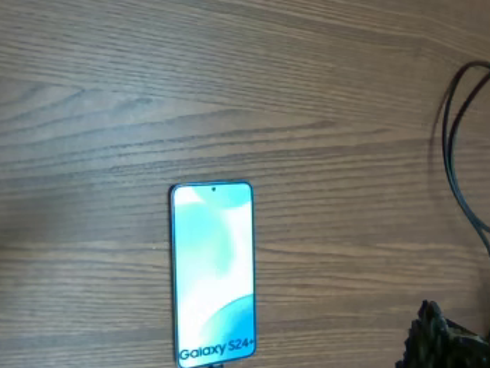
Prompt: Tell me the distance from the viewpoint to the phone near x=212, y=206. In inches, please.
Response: ~15.4in

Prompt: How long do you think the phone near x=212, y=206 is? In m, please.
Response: ~0.158m

